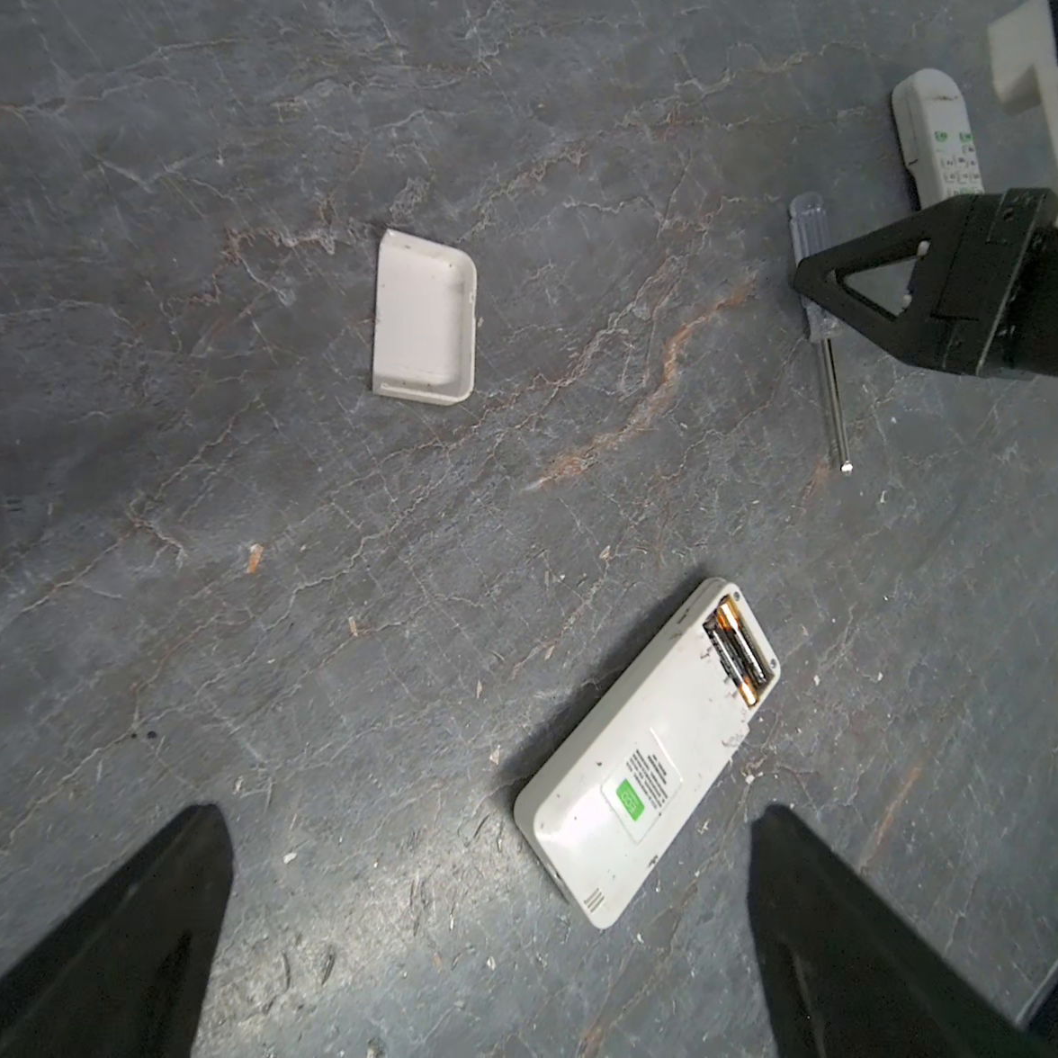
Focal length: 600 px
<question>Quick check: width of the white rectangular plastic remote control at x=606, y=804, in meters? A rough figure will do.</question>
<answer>0.06</answer>
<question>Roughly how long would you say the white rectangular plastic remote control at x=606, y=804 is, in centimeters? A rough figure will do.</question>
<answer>14</answer>
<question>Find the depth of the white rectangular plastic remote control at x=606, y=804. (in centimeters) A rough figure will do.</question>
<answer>23</answer>
